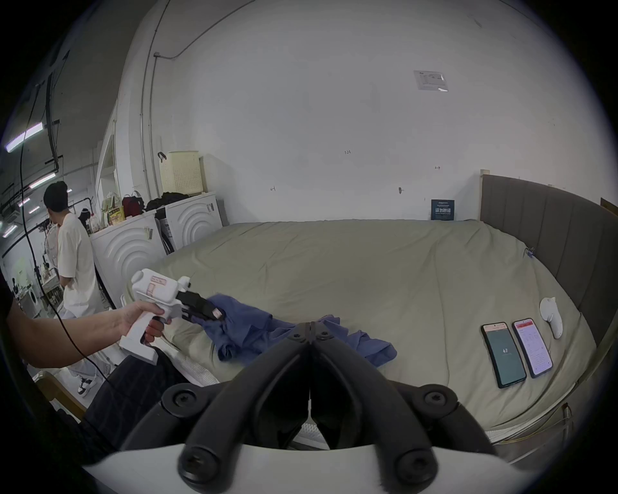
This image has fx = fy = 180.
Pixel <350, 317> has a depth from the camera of 39.7 centimetres.
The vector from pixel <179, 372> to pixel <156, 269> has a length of 80.2 centimetres.
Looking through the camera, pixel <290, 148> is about 126.1 centimetres away.
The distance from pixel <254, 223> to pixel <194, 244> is 52.1 centimetres.
